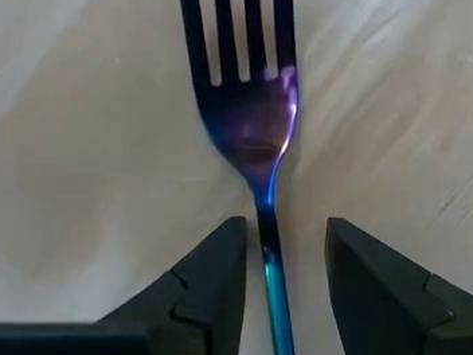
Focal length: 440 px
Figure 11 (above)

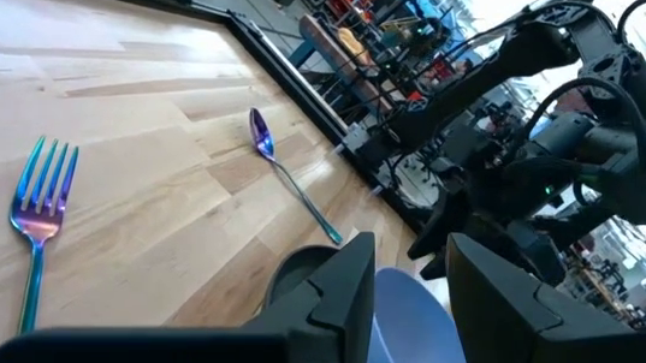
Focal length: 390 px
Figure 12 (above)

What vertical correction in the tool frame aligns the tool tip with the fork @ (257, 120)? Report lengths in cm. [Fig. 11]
up: 3.1 cm
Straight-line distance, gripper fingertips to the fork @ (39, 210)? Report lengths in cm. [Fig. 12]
24.4 cm
